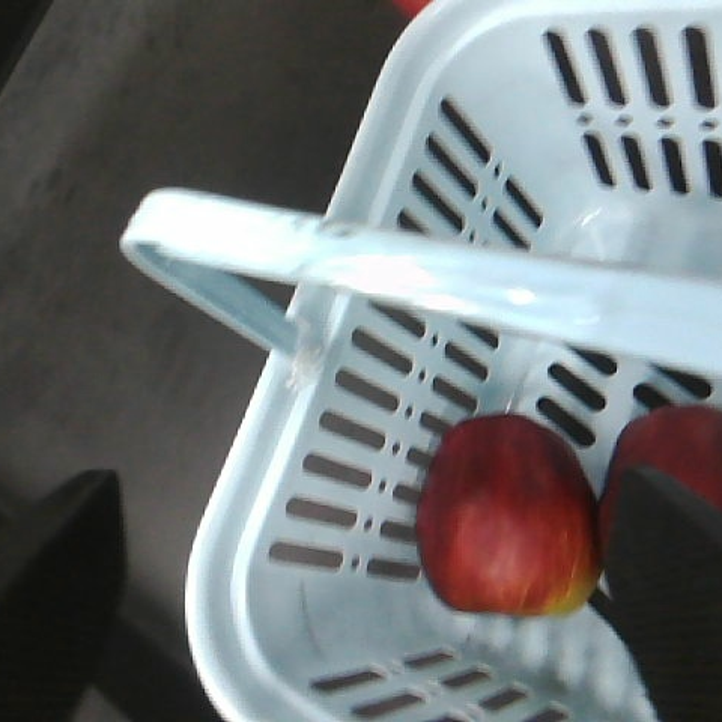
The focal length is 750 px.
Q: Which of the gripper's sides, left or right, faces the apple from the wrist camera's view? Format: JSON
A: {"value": "right"}
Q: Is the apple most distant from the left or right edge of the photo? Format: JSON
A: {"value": "left"}
